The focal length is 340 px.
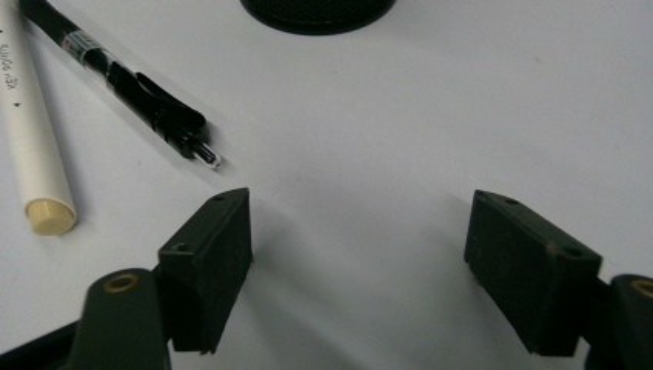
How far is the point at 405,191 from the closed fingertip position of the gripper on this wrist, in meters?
0.020

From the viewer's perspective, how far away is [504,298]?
74mm

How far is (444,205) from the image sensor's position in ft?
0.375

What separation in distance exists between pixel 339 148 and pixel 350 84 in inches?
1.30

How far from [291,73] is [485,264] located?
0.106 metres

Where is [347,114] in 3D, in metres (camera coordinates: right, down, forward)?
(0.008, -0.028, 0.133)

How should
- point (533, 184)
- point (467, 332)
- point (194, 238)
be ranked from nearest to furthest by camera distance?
point (194, 238)
point (467, 332)
point (533, 184)

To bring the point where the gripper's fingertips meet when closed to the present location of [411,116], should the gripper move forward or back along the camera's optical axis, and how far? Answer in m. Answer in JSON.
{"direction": "forward", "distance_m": 0.020}

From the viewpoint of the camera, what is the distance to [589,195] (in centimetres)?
11.6

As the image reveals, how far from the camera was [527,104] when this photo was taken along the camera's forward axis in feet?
0.444

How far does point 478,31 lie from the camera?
0.512 ft

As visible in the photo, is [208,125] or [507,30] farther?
[507,30]

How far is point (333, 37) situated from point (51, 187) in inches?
4.88

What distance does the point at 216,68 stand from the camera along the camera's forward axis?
146mm

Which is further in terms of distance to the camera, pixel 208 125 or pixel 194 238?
pixel 208 125

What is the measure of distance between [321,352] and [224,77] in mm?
113

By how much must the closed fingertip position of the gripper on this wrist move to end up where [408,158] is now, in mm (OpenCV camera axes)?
(22, -16, 11)

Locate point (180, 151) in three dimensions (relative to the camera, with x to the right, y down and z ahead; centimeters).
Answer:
(-5.1, -1.2, 11.7)

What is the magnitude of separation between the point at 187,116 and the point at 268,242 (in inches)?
2.17

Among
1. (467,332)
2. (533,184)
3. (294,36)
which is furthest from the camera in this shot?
(294,36)

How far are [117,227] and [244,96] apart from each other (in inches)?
2.66

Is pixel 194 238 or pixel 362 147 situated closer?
pixel 194 238

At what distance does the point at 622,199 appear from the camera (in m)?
0.115

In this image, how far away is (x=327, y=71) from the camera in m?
0.144

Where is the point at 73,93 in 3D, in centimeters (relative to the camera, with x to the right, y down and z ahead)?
(-10.6, -3.8, 13.9)

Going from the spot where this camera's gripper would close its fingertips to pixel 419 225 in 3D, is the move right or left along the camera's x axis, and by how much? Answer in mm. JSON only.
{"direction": "right", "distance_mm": 22}

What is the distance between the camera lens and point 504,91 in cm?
13.8
